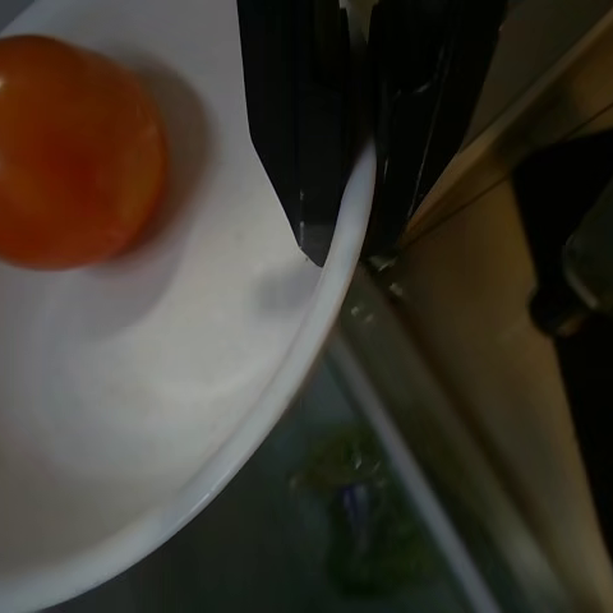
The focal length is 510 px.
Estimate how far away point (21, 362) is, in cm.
15.8
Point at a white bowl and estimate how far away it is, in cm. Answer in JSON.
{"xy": [148, 422], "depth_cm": 13.6}
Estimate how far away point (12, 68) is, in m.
0.112
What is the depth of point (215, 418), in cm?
12.4
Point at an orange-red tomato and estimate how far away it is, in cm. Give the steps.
Position in the image: (33, 150)
Edges: (35, 36), (35, 268)
Span in the image = 268 - 36 = 232 px
Actual span ≈ 5.5 cm
Depth = focal length × actual span / span in the image = 510 × 5.5 / 232 = 12.1 cm
